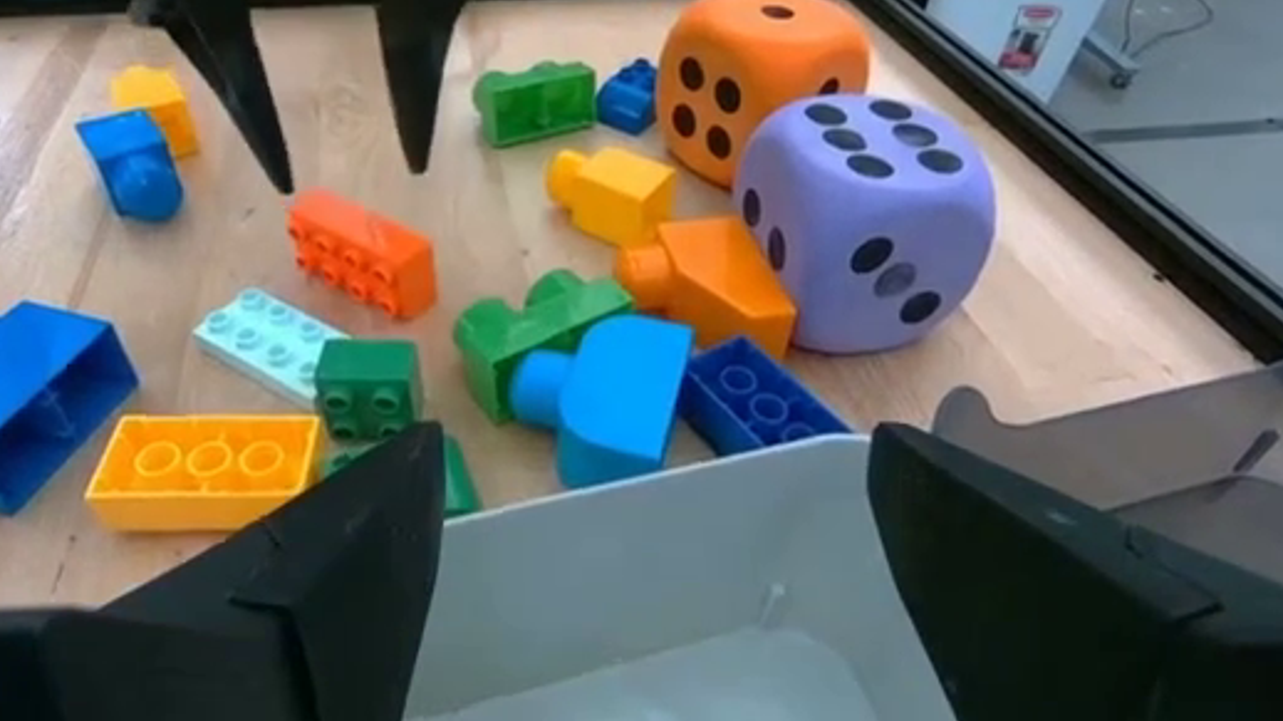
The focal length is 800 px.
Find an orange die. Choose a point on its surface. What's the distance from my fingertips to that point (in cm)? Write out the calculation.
Where the fingertips would meet: at (663, 455), depth ≈ 10.9 cm
Orange die: at (769, 78), depth ≈ 36.4 cm
Forward = object depth − fingertip depth = 36.4 − 10.9 = 25.5 cm
Right of the fingertips ≈ 7.3 cm
Down from the fingertips ≈ -12.8 cm
Total distance = √(forward² + right² + down²) = √(25.5² + 7.3² + (-12.8)²) = 29.5 cm
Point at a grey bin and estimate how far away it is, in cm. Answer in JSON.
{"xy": [657, 615], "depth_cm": 21.8}
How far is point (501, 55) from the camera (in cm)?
51.9
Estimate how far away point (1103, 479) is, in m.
0.259
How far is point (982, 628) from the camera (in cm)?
8.1
